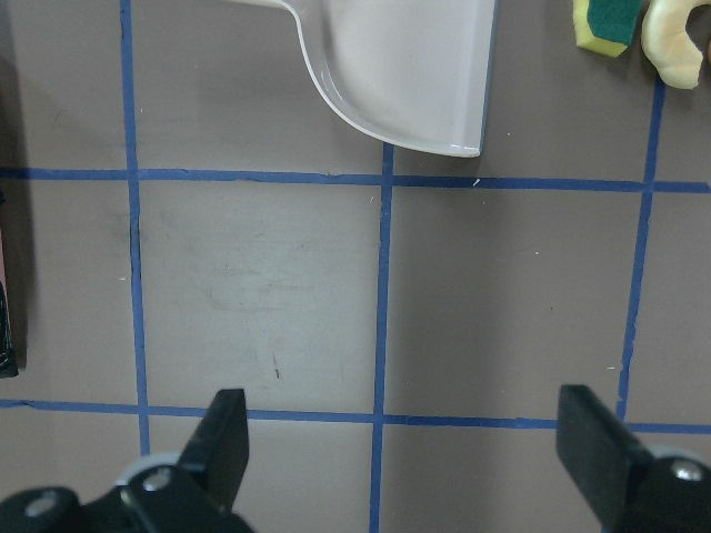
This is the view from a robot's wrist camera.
How far is the spot at (531, 258) from where the picture was taken? Give it in centimetres. About 49.0 cm
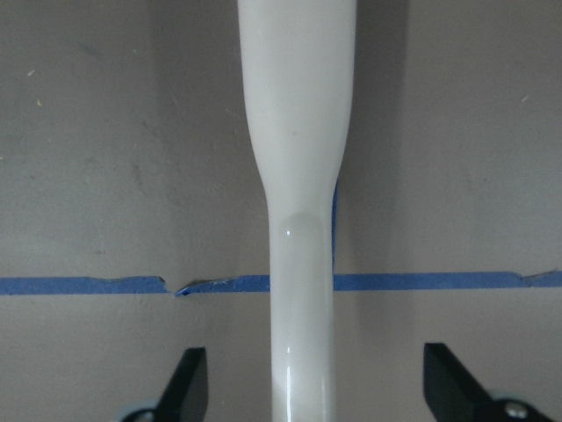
How far is the spot at (475, 374) from where the picture was taken? Give it in centimetres. About 23.9 cm
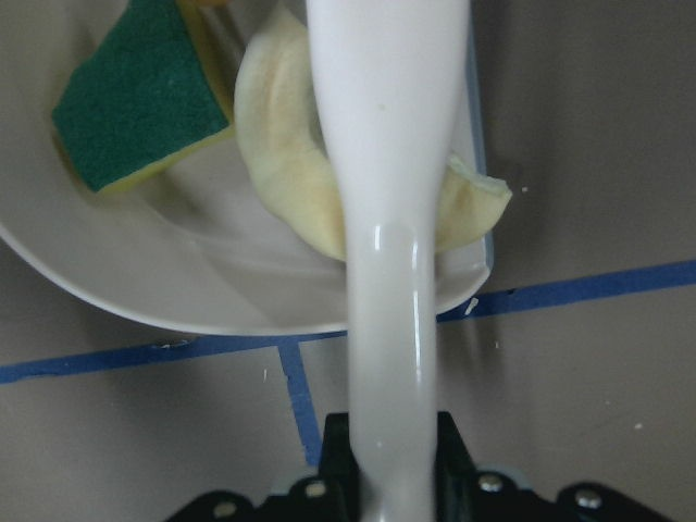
How far is the spot at (423, 413) from where the picture was taken? Give it in centimetres. About 12.2 cm
